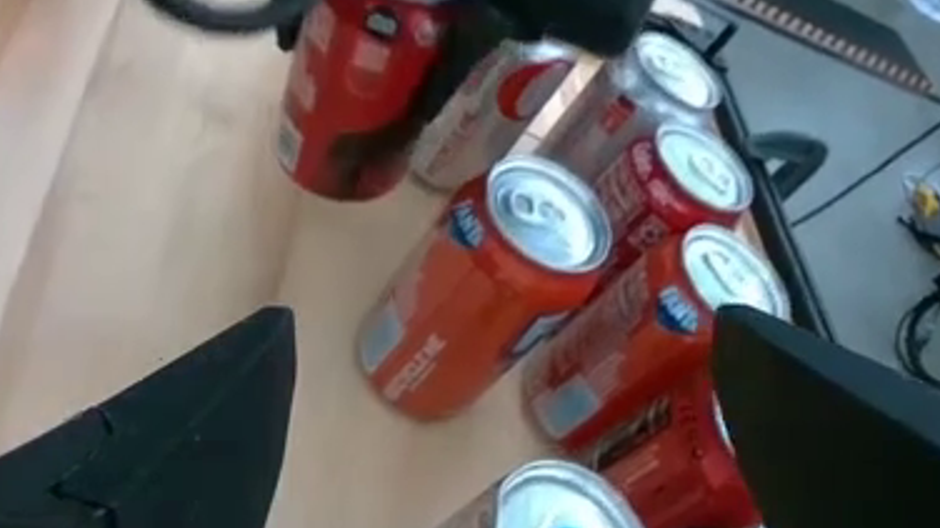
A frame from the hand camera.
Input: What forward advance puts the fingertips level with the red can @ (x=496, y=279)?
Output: Approx. 17.1 cm
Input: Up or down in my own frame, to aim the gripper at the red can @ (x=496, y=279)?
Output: Down
